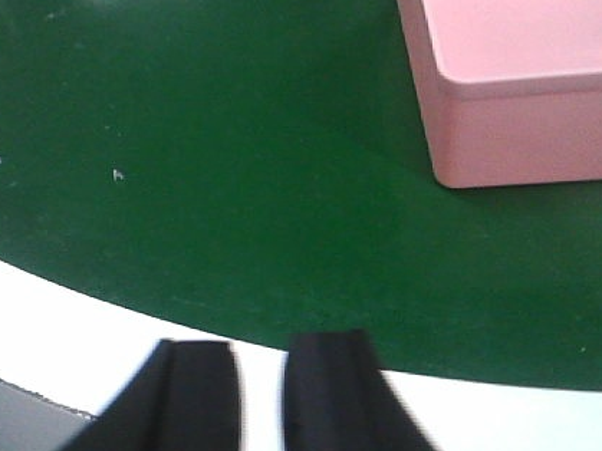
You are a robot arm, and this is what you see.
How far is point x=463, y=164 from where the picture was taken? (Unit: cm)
42.5
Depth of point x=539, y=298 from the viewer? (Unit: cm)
39.7
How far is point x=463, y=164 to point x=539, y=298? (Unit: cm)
8.7
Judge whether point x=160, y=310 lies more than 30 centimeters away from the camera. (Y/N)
Y
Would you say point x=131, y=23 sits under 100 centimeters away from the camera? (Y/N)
Y
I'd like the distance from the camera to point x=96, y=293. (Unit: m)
0.410
